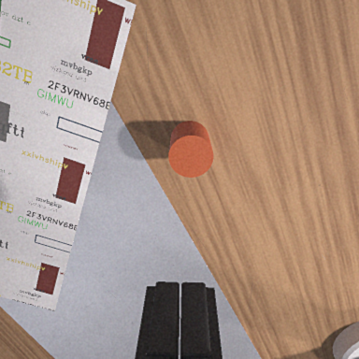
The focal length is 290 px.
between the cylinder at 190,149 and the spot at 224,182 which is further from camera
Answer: the spot at 224,182
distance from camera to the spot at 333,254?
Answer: 26.8 cm
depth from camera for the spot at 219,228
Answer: 25.7 cm
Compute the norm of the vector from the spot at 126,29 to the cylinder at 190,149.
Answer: 8.9 cm
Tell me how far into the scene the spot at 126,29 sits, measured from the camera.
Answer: 18.9 cm
